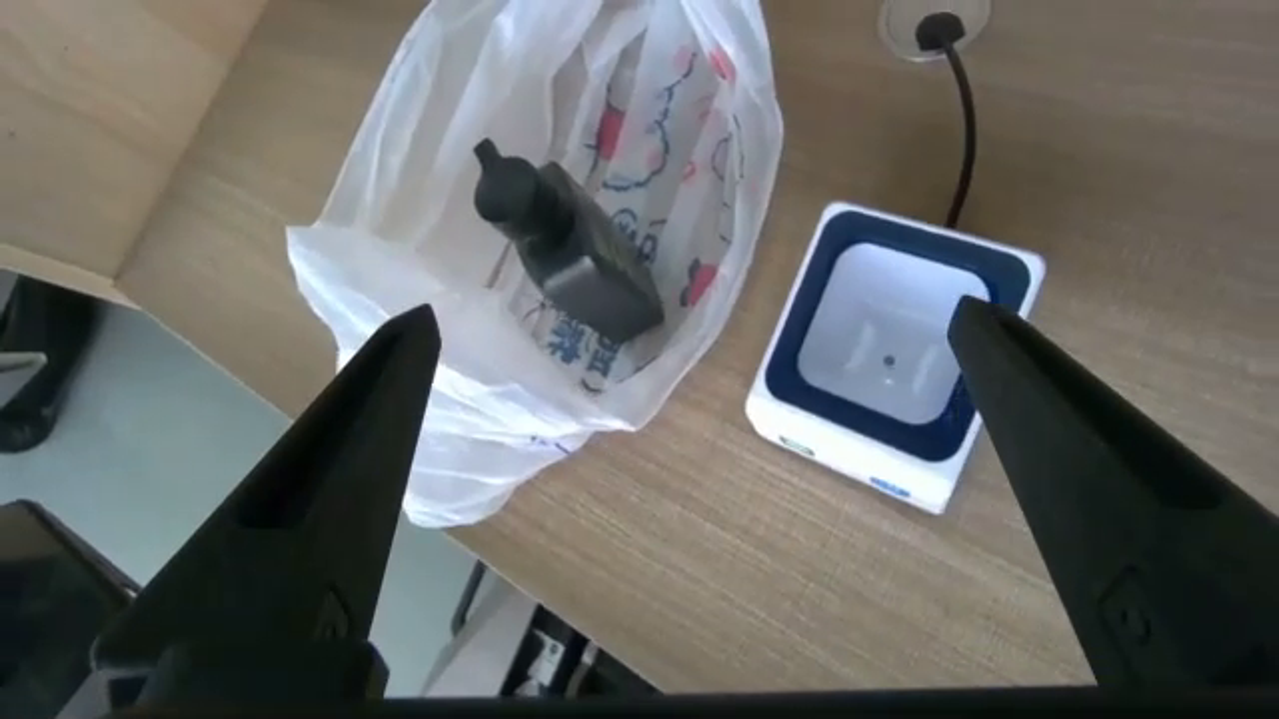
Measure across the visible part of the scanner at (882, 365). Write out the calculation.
Physical size ≈ 11.7 cm
Endpoints: (838, 470), (941, 227)
Apparent size = √((941 - 838)² + (470 - 227)²) = 264 px
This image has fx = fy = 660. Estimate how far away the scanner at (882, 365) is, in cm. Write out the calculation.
Distance = focal length × physical size / apparent size = 660 × 11.7 / 264 = 29.2 cm
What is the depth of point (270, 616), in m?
0.064
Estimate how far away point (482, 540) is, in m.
0.395
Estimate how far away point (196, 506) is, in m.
1.556
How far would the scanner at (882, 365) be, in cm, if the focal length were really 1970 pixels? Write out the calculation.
Distance = focal length × physical size / apparent size = 1970 × 11.7 / 264 = 87.3 cm
